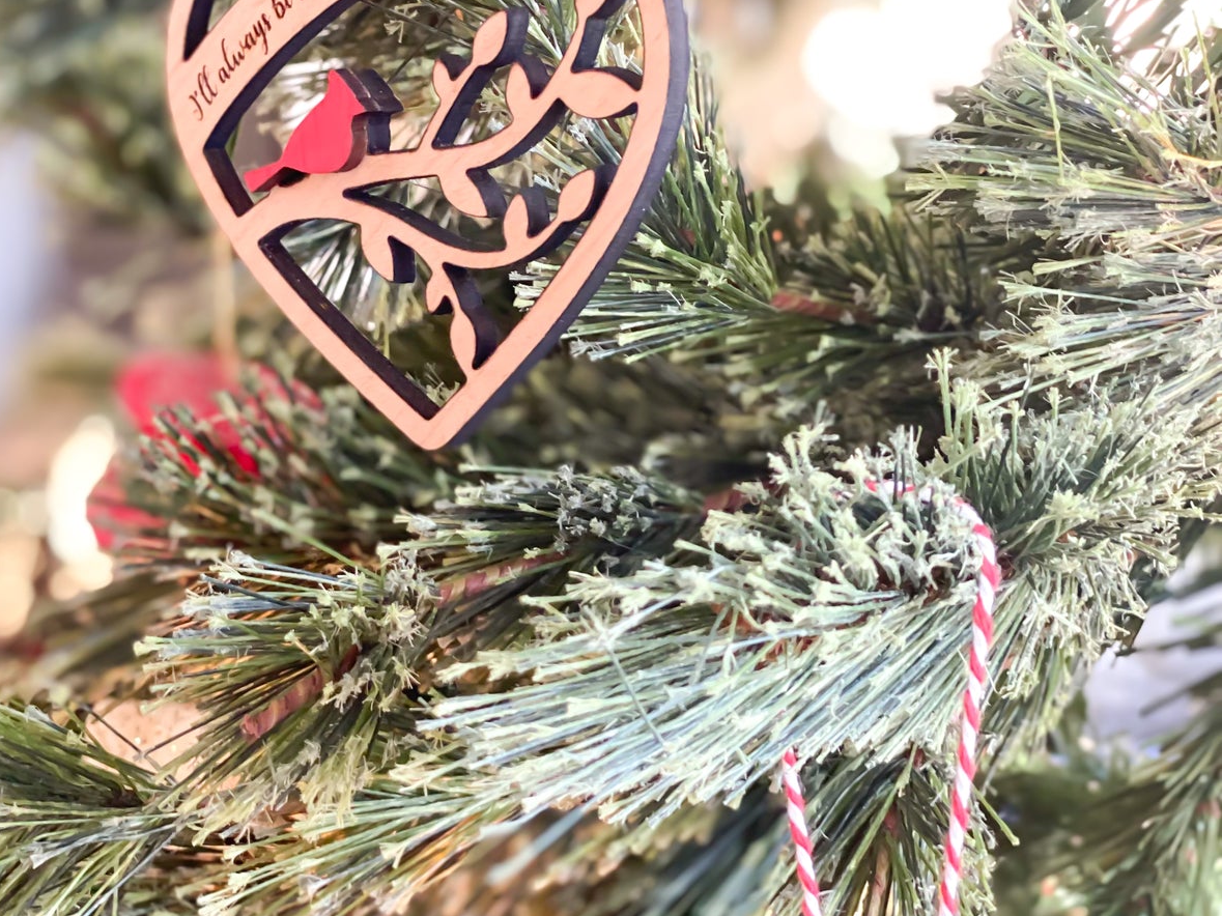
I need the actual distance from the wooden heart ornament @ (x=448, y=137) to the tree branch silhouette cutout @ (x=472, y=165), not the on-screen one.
0.8 centimetres
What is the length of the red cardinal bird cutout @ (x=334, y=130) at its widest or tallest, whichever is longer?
2.7 centimetres
